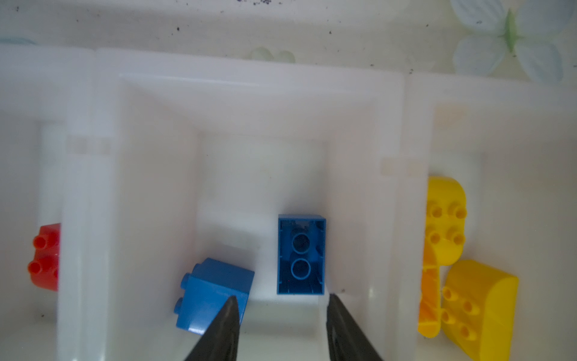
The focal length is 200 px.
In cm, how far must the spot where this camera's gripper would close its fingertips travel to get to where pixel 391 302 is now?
4.8

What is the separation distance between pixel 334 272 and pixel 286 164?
3.15 inches

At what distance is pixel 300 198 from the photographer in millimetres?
158

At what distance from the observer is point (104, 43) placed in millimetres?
158

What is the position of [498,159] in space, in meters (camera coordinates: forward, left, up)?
(0.140, -0.149, 0.018)

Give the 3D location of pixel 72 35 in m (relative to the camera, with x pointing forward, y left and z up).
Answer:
(0.157, 0.165, 0.111)

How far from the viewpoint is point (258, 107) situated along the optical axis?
105mm

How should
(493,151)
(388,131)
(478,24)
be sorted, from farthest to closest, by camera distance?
(478,24), (493,151), (388,131)

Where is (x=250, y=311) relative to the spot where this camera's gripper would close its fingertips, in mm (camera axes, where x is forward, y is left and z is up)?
(67, 27, -42)

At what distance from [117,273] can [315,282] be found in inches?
4.27

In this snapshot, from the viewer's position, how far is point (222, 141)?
0.15 m

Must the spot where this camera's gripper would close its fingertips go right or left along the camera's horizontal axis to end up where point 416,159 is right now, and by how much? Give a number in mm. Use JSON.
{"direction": "right", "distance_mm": 58}

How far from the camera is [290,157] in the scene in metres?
0.16

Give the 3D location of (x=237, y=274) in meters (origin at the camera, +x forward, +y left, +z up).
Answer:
(0.144, 0.033, -0.058)

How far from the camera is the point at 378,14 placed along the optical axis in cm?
16.4

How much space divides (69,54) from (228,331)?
0.403 ft

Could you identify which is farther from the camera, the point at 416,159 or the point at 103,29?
the point at 103,29

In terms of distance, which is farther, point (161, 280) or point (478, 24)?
point (478, 24)

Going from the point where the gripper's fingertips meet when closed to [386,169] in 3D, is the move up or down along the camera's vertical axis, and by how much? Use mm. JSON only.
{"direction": "up", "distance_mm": 58}

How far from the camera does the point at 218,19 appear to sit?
161mm

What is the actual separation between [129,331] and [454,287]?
0.20 meters

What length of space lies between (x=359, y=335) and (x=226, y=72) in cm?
10.6

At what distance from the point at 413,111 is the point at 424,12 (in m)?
0.14

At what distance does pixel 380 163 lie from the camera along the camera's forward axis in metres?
0.09

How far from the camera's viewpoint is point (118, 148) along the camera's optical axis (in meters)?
0.09

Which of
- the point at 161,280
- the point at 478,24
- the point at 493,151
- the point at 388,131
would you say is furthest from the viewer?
the point at 478,24

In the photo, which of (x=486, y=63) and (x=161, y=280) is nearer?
(x=161, y=280)
